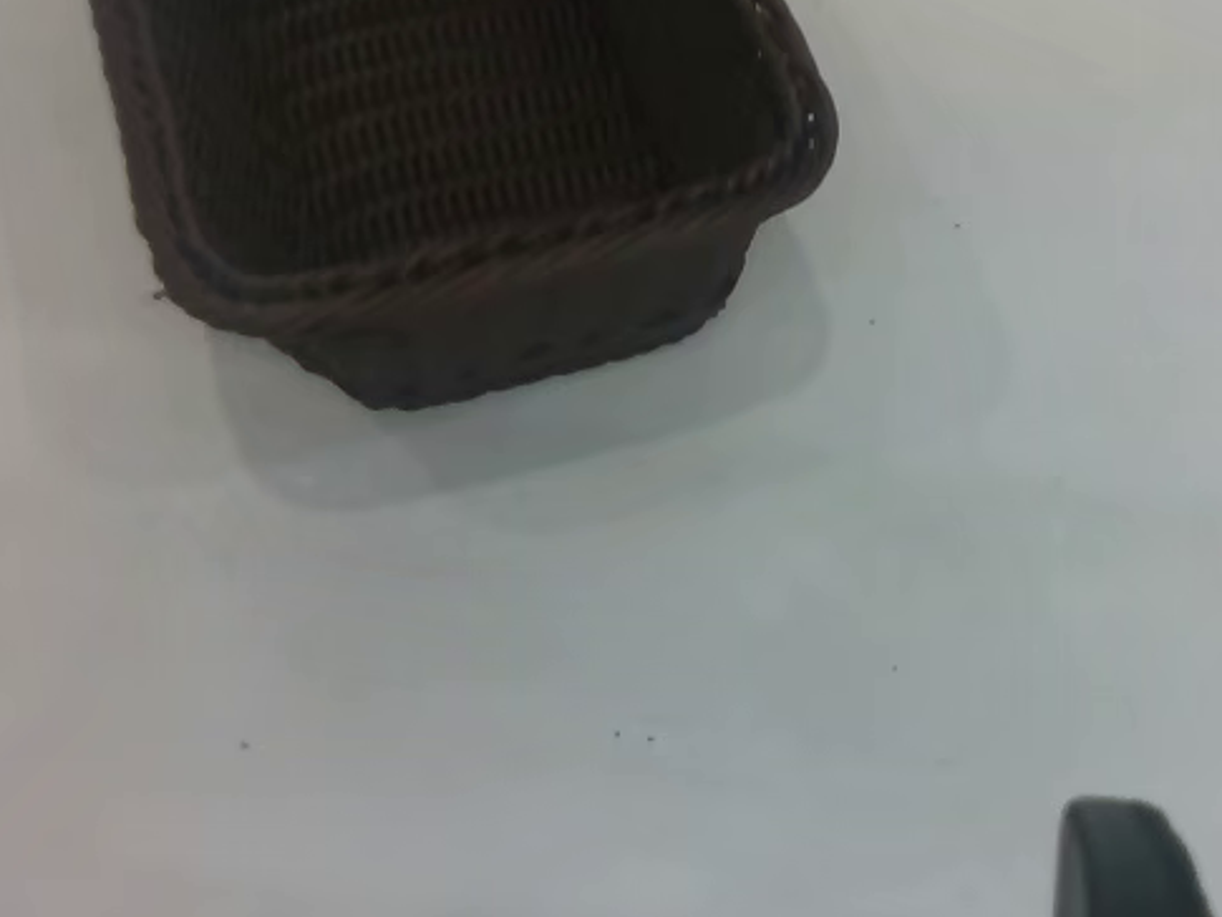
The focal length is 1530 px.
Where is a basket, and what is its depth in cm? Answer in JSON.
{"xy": [452, 152], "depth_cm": 55.6}
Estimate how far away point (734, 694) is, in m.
0.471
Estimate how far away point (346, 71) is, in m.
0.571
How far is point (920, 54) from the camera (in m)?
0.617
